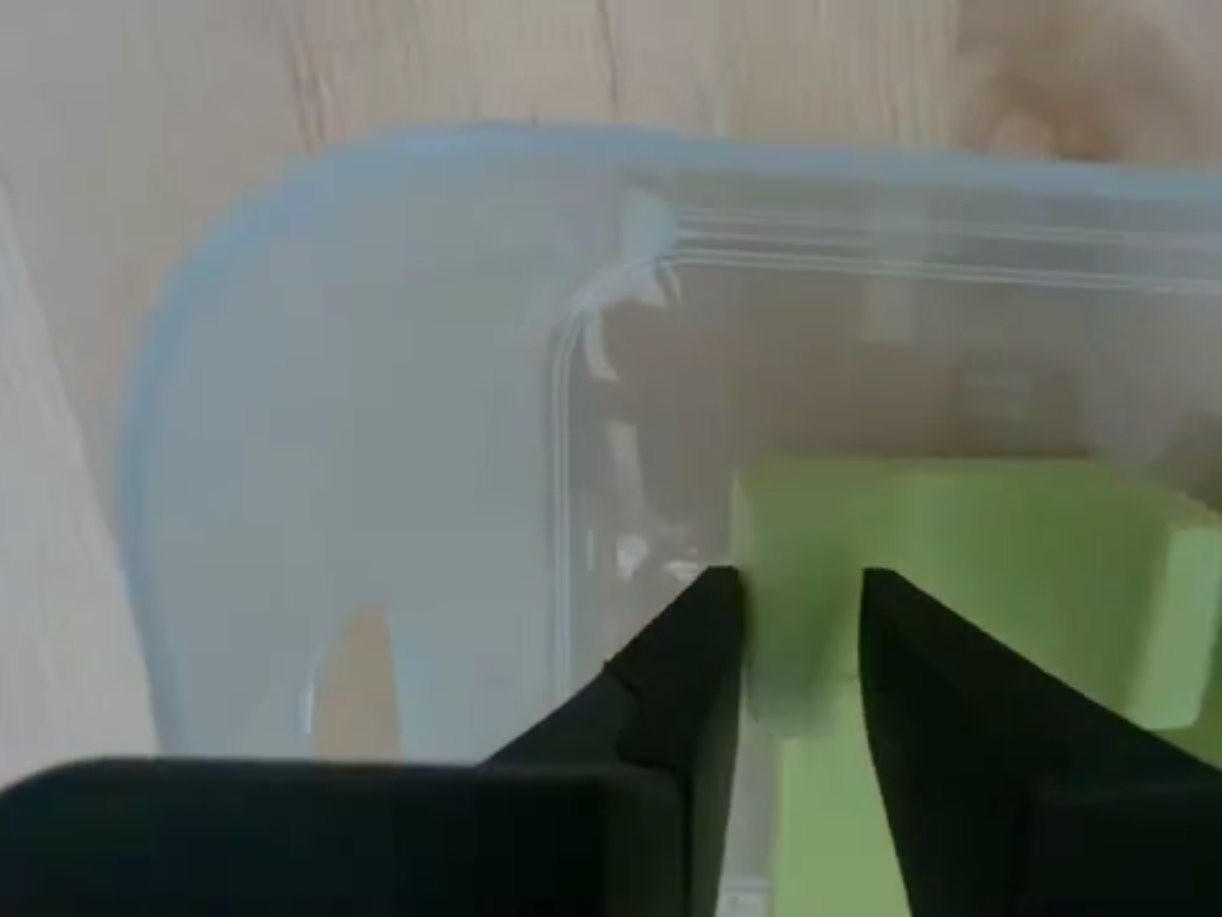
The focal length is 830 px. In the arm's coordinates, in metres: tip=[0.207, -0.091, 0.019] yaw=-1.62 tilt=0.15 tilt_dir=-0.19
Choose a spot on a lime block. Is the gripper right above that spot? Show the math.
Lime block: pixel (986, 574)
Spot straight below the gripper: (800, 604)
Error right in the image ≈ 0.029 m
Error up in the image ≈ 0.000 m
Image right, in the arm's axes = (cos(yaw), sin(yaw)) = (cos(-1.62), sin(-1.62)) = (-0.049, -0.999)
Image up, in the arm's axes = (-sin(yaw), cos(yaw)) = (0.999, -0.049)
Move = error right × image right + error up × image up = 0.029 × (-0.049, -0.999) + 0.000 × (0.999, -0.049) = (-0.001, -0.029) m
Goal = tip + move = (0.207, -0.091) + (-0.001, -0.029) = (0.206, -0.120) m
Distance to move = √((-0.001)² + (-0.029)²) = 0.029 m
Lined up (within 0.02 m)? 0.029 ≥ 0.02, so no
